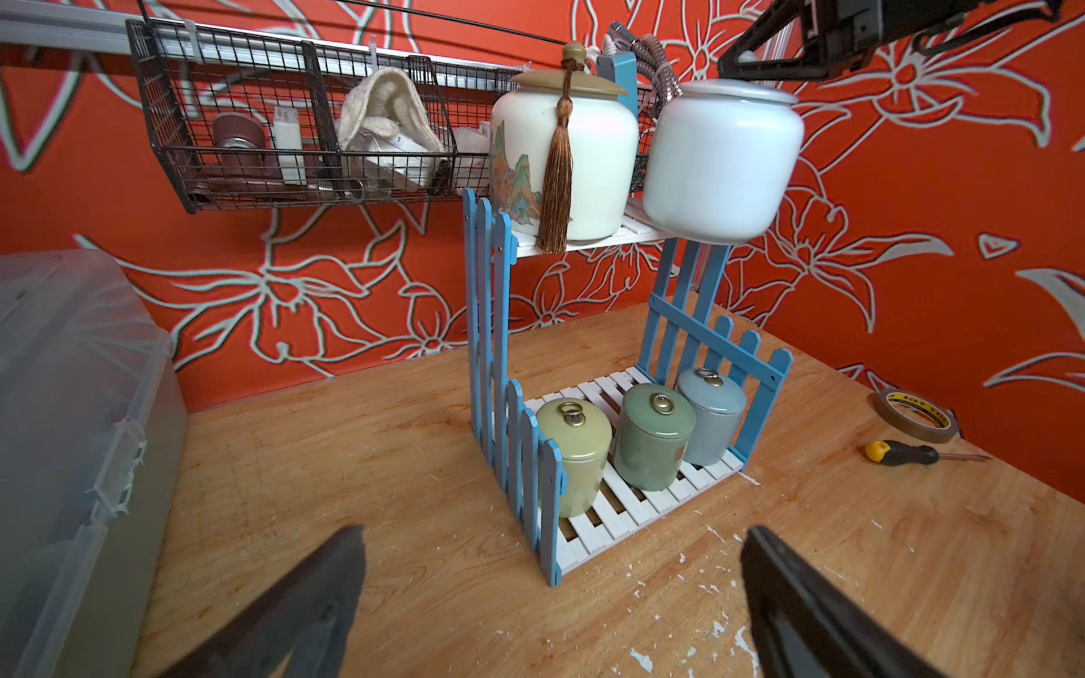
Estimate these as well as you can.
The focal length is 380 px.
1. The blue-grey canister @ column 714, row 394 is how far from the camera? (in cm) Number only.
44
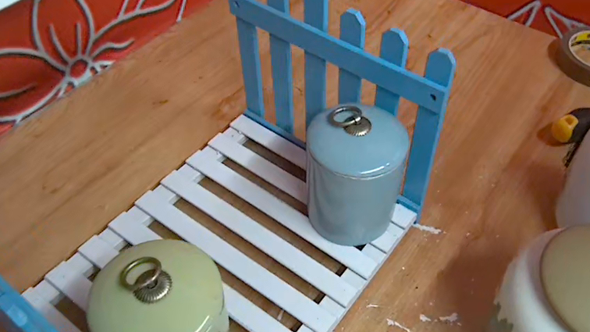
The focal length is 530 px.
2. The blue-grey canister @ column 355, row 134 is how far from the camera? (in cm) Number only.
40
